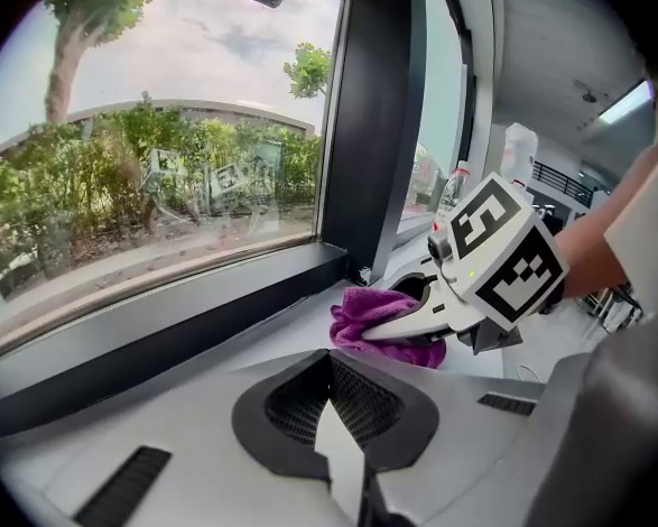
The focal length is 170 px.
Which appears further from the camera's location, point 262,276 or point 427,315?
point 262,276

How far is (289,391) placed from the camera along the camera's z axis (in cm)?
6.4

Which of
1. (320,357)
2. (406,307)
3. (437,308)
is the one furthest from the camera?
(406,307)

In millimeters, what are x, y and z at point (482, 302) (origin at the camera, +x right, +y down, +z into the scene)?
(90, 22, 78)

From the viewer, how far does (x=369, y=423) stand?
0.066 meters

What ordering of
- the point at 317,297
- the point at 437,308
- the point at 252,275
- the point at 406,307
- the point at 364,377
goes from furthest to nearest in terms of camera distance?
1. the point at 317,297
2. the point at 252,275
3. the point at 406,307
4. the point at 437,308
5. the point at 364,377

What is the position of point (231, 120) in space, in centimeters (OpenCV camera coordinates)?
(-11.7, -17.5, 15.3)

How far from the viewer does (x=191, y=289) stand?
5.88 inches

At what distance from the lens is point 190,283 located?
158mm

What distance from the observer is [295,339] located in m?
0.181

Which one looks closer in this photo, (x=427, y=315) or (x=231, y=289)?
(x=427, y=315)

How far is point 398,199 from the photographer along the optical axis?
9.34 inches

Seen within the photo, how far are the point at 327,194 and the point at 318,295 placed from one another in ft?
0.559

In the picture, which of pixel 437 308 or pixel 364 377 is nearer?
pixel 364 377

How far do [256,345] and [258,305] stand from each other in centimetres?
4.5

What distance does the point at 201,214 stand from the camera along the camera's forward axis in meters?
0.175

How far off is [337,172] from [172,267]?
0.270 meters

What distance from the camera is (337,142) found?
0.237 metres

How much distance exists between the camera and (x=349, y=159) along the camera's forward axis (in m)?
0.234

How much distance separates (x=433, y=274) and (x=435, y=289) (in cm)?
2.1

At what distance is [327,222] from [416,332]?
8.92 inches

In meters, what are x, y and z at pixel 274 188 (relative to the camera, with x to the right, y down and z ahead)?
(-0.082, -0.112, 0.236)

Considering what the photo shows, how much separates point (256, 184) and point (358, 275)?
21.1 cm
